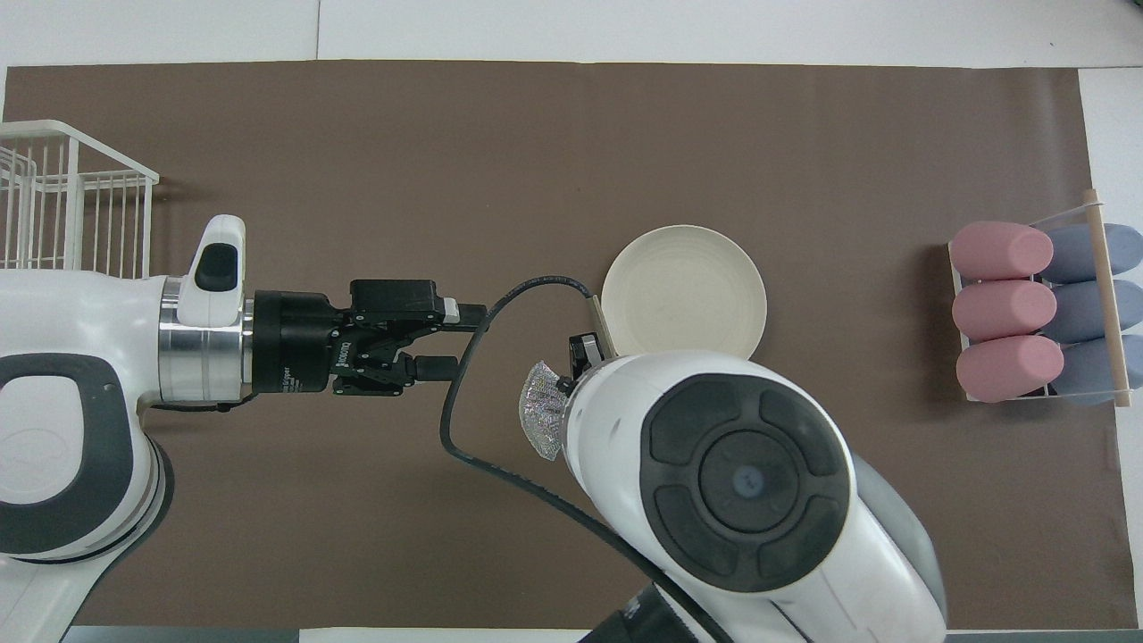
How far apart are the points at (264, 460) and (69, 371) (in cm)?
53.0
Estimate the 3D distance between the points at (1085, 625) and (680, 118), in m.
0.88
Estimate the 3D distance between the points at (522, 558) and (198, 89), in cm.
81.7
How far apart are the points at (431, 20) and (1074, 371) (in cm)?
98.4
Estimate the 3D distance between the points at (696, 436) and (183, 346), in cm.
34.7
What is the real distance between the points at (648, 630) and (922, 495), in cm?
74.4
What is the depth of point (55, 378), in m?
0.35
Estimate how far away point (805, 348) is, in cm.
85.3
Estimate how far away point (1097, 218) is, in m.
0.69
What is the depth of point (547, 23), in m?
0.91
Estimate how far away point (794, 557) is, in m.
0.19
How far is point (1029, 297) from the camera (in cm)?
70.3
